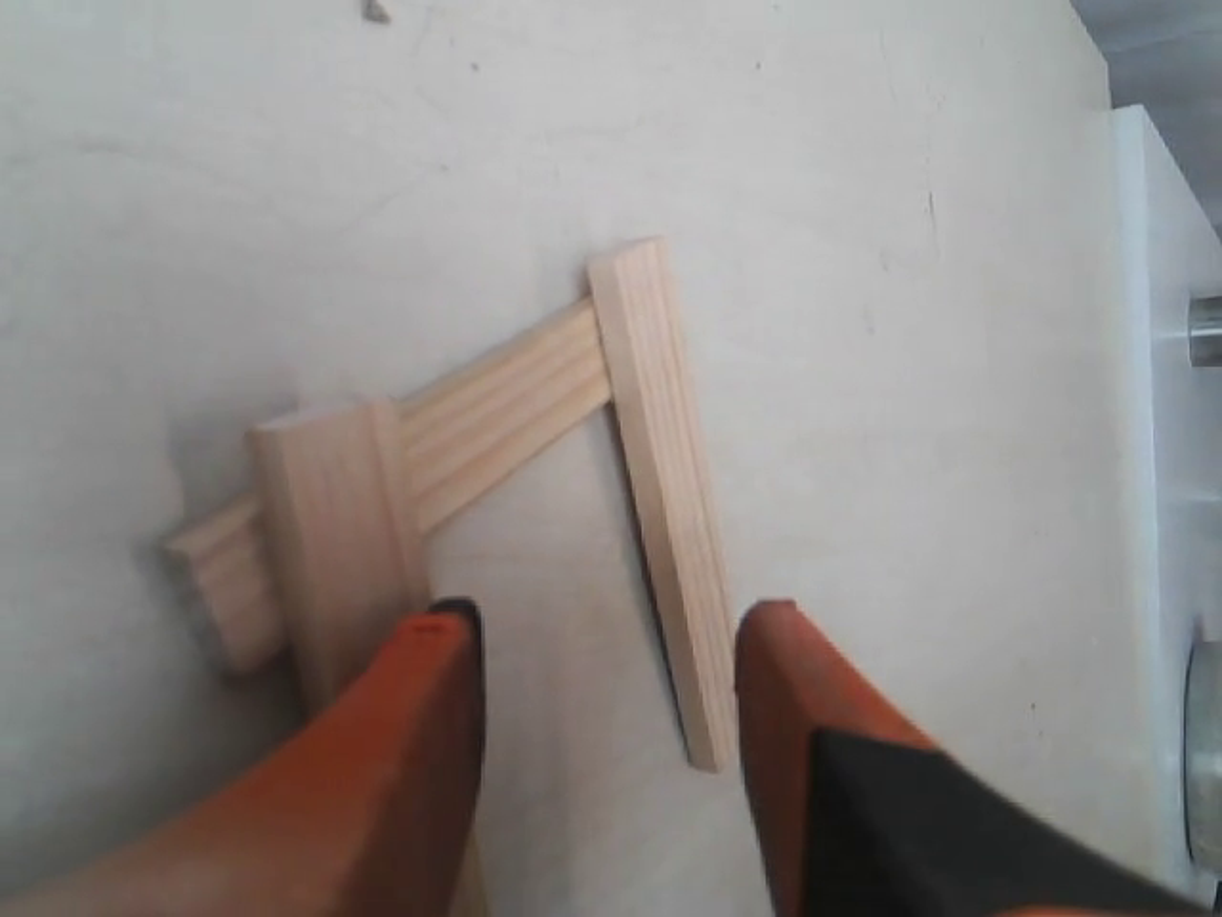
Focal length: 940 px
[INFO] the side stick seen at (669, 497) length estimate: 0.108 m
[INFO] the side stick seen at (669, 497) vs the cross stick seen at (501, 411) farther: The side stick
